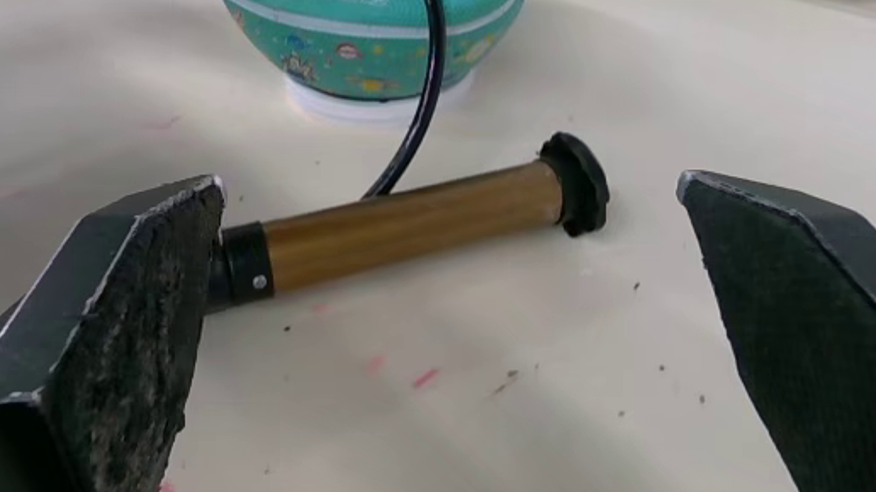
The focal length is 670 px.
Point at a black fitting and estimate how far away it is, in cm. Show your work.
Position in the image: (583, 178)
Opposite edges: (563, 133), (591, 231)
Apparent size = √((591 − 563)² + (231 − 133)²) = 102 px
Physical size ≈ 4.4 cm
Depth = focal length × physical size / apparent size = 670 × 4.4 / 102 = 28.9 cm
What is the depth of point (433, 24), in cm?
30.3
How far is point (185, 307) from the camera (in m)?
0.086
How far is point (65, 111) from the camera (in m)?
0.380
